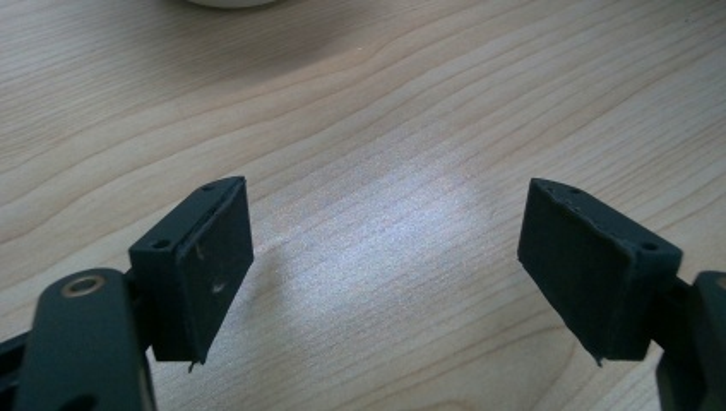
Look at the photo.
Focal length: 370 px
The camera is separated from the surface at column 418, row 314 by 111 millimetres.
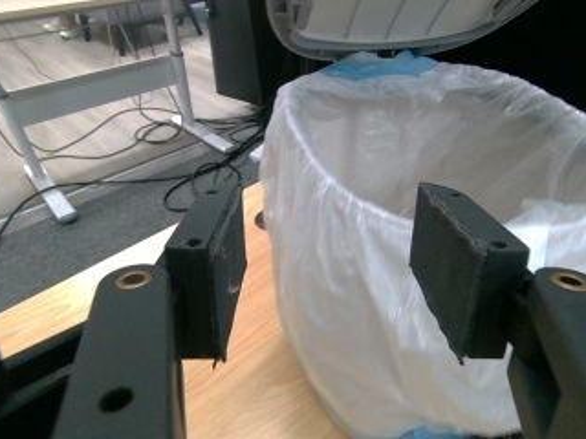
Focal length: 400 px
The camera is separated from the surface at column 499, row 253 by 76 millimetres.
